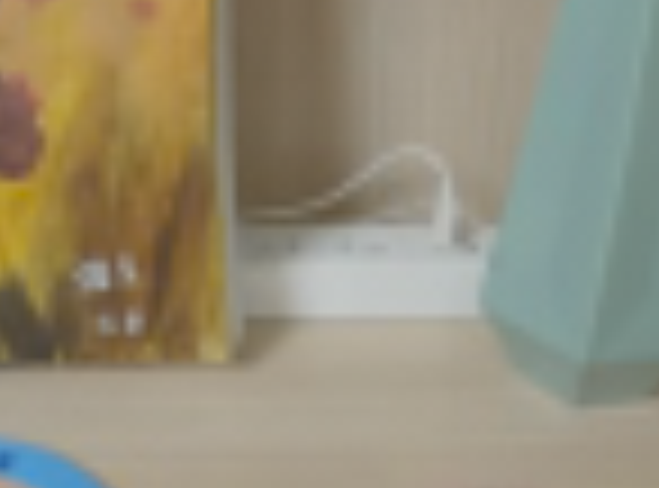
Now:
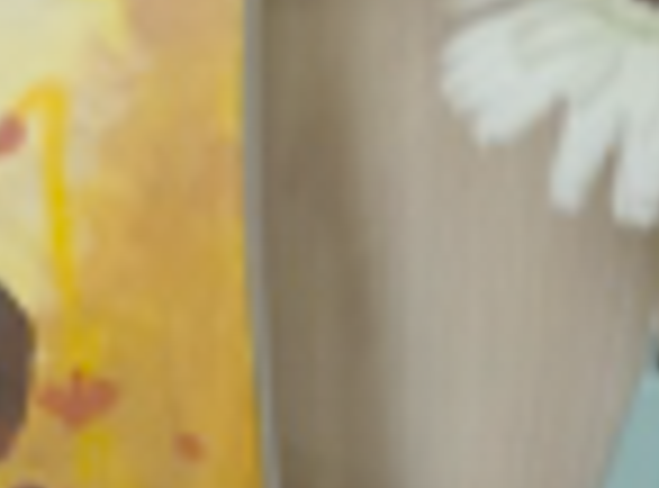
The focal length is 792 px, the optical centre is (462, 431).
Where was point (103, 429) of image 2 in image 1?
[64, 1]
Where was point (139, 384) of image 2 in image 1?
out of view
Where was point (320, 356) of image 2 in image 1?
out of view
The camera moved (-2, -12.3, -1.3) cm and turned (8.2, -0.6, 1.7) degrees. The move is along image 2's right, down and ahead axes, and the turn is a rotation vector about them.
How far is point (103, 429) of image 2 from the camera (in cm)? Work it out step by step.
Same point in image 1: (64, 1)
Lens distortion: too large to triangulate
Depth ≈ 27.6 cm
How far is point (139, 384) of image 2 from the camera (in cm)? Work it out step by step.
Same point in image 1: out of view, so can't triangulate
Depth ≈ 27.0 cm
